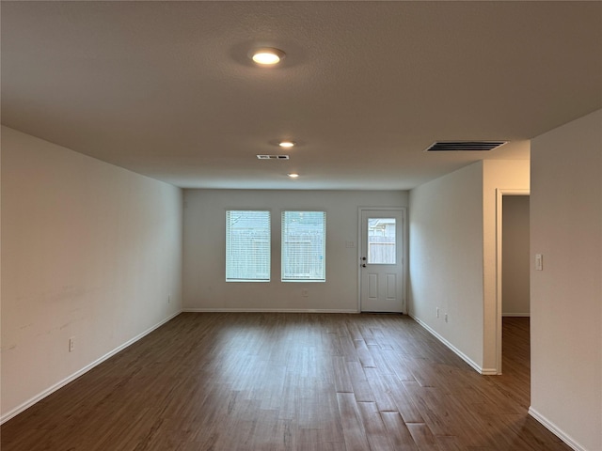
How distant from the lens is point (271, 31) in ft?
5.01

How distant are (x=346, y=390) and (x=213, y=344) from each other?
224cm

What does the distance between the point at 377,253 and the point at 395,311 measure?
1.16 meters

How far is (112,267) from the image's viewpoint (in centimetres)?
472

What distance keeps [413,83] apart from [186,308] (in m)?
6.49

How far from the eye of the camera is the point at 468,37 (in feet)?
5.13

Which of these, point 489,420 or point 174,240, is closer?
point 489,420

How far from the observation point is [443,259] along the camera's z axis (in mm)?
5406

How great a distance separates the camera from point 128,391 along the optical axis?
3.63 m

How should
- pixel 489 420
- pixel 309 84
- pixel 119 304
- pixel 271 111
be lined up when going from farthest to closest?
pixel 119 304 → pixel 489 420 → pixel 271 111 → pixel 309 84

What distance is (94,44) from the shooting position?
1649mm

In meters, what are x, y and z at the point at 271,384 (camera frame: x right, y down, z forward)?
(-0.29, 1.56, 3.81)

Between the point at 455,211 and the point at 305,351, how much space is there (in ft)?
8.57

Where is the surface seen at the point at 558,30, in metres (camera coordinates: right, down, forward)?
(1.01, -0.77, 1.52)

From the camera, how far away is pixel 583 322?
263cm

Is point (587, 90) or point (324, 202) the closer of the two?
point (587, 90)

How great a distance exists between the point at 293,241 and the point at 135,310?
10.3 feet

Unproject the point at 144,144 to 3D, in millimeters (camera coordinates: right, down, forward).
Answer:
(-1439, -748, 3568)

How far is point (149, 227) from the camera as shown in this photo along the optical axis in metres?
5.82

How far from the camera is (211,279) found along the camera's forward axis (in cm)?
743

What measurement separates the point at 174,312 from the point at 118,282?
2.31 metres

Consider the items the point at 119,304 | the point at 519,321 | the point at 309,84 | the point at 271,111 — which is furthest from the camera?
the point at 519,321

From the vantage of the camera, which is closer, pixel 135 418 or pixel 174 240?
pixel 135 418
